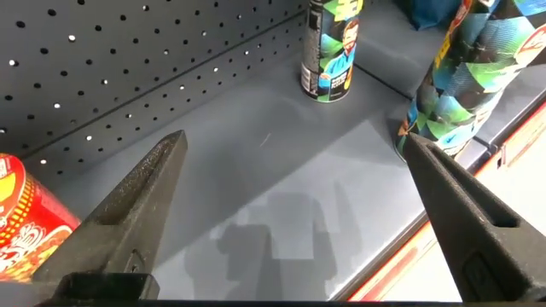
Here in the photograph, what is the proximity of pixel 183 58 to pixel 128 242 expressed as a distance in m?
0.30

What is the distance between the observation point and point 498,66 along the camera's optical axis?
19.5 centimetres

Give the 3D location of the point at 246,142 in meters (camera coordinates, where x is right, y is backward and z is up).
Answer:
(-0.031, -0.346, 0.017)

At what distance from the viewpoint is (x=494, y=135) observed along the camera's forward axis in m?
0.33

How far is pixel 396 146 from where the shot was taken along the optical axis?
0.33 metres

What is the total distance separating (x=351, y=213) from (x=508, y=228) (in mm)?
211

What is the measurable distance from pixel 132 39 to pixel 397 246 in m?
0.33

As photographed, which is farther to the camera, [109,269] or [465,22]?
[465,22]

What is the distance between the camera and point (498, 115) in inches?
13.86

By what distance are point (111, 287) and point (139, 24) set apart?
0.29 meters

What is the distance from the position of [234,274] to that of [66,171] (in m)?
0.23

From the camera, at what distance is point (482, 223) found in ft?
0.26

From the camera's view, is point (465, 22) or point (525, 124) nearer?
point (465, 22)

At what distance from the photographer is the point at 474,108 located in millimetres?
227

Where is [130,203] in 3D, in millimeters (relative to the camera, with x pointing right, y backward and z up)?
(-40, -81, -13)

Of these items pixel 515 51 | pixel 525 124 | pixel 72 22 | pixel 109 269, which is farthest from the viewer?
pixel 525 124

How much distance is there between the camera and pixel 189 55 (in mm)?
338

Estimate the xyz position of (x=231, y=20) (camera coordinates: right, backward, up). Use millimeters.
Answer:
(-48, -344, 165)

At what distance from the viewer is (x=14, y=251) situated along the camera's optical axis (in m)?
0.20

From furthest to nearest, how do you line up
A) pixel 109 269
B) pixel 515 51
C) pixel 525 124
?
1. pixel 525 124
2. pixel 515 51
3. pixel 109 269

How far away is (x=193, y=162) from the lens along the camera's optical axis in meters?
0.33

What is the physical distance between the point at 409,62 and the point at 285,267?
1.162ft

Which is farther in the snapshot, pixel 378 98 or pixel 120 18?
pixel 378 98
